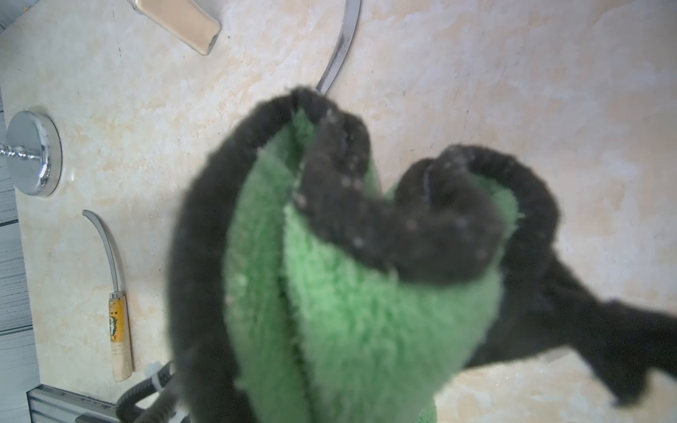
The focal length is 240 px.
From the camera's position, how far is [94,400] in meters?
0.456

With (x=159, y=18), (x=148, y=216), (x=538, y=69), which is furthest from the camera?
(x=148, y=216)

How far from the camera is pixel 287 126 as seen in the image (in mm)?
70

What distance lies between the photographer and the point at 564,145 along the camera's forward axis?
185mm

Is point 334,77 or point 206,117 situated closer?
point 334,77

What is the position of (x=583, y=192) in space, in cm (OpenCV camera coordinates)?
(19.2, -2.4, 18.3)

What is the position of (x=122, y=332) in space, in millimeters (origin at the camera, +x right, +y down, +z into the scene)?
(-344, 162, 384)

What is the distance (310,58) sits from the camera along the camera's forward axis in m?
0.253

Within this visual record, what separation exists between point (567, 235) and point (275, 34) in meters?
0.335

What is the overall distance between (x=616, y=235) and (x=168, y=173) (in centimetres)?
48.7

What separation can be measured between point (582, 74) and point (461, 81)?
0.266 feet

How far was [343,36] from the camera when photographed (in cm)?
23.8

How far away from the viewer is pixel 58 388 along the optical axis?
0.505 metres

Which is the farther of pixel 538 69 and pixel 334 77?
pixel 334 77

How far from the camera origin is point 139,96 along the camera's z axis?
0.351 m

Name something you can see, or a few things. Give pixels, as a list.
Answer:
- rag (367,311)

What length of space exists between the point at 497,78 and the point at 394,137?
0.299ft

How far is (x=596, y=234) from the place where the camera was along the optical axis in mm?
182
